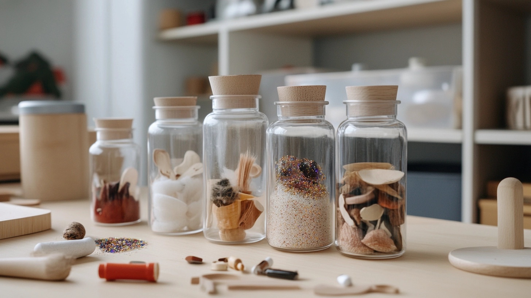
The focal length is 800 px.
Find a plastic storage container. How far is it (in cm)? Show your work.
Location: (413, 92)
Edge pixels: (286, 81), (461, 97)
Apparent size = √((461 - 286)² + (97 - 81)²) = 176 px
Physical size ≈ 32.7 cm
Depth = focal length · physical size / apparent size = 800 · 32.7 / 176 = 148.6 cm
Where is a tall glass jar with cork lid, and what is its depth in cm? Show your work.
Location: (371, 175)
Edge pixels: (371, 258), (372, 86)
Apparent size = √((372 - 371)² + (258 - 86)²) = 172 px
Physical size ≈ 15.8 cm
Depth = focal length · physical size / apparent size = 800 · 15.8 / 172 = 73.5 cm
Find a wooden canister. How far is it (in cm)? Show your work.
Location: (53, 151)
Edge pixels: (49, 100), (58, 199)
Apparent size = √((58 - 49)² + (199 - 100)²) = 99 px
Physical size ≈ 13.4 cm
Depth = focal length · physical size / apparent size = 800 · 13.4 / 99 = 108.3 cm
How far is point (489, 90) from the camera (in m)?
1.42
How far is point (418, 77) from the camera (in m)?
1.47
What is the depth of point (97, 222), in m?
0.91
